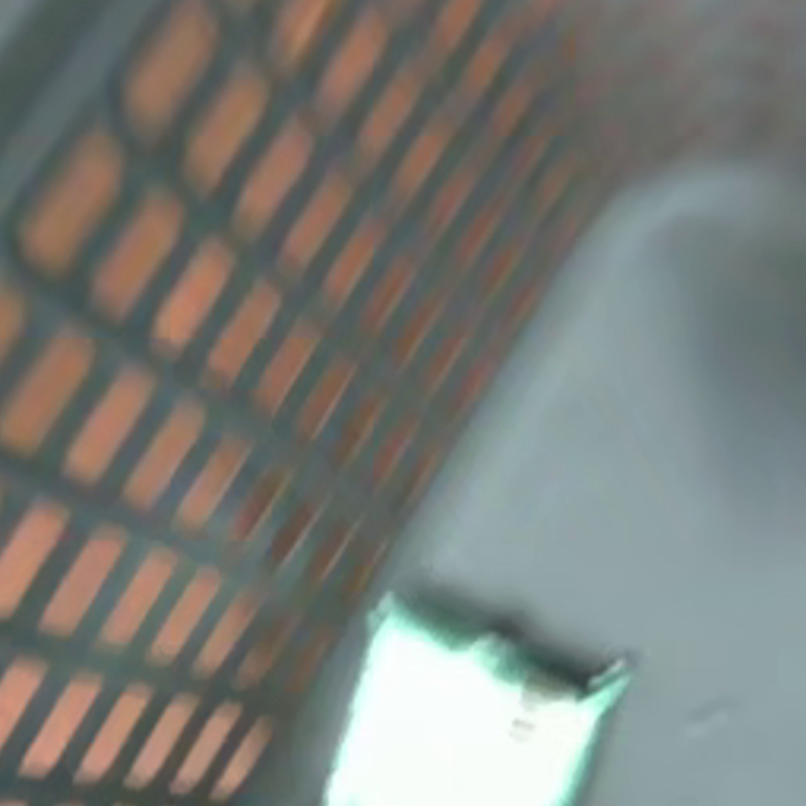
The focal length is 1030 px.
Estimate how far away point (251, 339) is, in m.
0.259
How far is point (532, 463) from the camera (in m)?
0.361
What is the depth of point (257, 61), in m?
0.227
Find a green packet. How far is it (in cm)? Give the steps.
Pixel: (475, 722)
Edge pixels: (346, 731), (575, 793)
Apparent size = √((575 − 346)² + (793 − 731)²) = 237 px
True size ≈ 7.6 cm
Depth = focal length × true size / apparent size = 1030 × 7.6 / 237 = 33.0 cm
